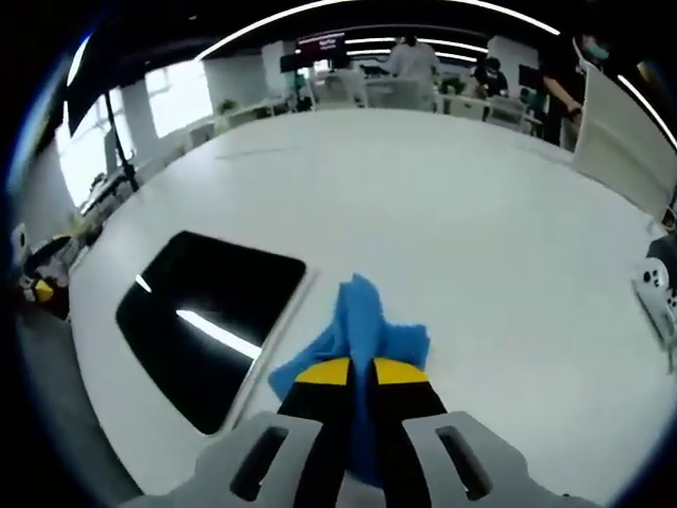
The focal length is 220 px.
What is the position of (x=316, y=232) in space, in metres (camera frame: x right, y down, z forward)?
(-0.033, -0.027, 0.220)

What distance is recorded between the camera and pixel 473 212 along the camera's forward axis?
22.8 centimetres

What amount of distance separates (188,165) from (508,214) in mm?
839

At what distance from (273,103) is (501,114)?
11.383 feet

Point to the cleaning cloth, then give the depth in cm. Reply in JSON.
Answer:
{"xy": [358, 323], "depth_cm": 12.1}

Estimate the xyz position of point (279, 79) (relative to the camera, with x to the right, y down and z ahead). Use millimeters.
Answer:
(-1951, -5025, 4510)

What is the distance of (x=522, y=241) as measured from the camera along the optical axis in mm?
188

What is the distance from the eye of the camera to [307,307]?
0.525 feet

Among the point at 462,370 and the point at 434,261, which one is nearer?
the point at 462,370

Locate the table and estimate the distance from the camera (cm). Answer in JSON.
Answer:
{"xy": [444, 201], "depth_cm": 24.4}

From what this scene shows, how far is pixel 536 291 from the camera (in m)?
0.145

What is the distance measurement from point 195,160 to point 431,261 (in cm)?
80.5

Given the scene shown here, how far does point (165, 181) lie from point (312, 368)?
2.452ft

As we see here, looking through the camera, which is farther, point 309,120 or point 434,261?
point 309,120

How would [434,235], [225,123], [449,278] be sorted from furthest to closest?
[225,123]
[434,235]
[449,278]

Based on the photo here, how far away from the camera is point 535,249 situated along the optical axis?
17.9 cm

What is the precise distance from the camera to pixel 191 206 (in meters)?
0.308

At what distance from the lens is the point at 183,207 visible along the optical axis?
31.2 cm

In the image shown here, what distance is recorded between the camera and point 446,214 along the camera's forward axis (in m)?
0.226

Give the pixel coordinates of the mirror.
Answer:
[206, 318]
